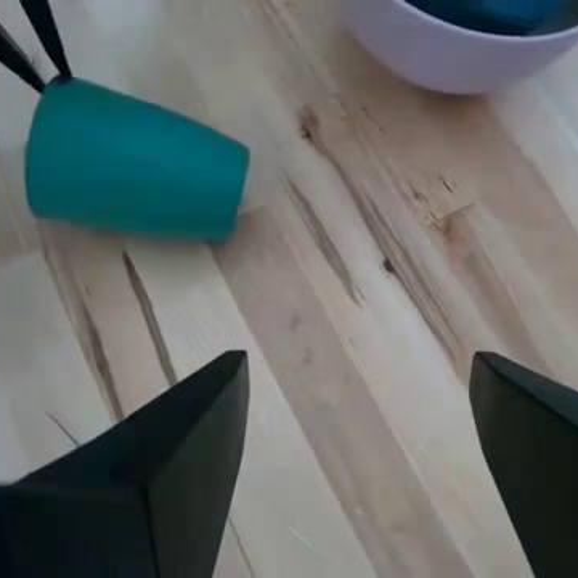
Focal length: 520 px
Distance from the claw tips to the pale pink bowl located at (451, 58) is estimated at 9.8 in.
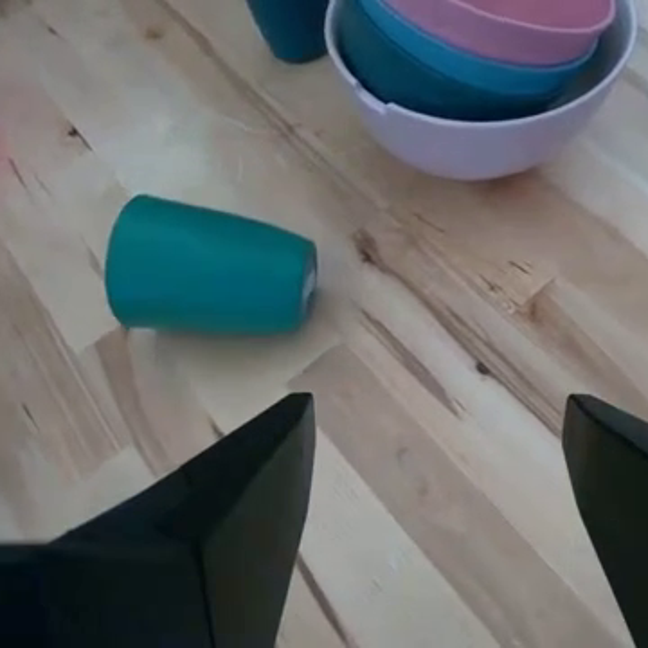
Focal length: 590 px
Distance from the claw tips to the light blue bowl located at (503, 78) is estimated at 9.8 in.
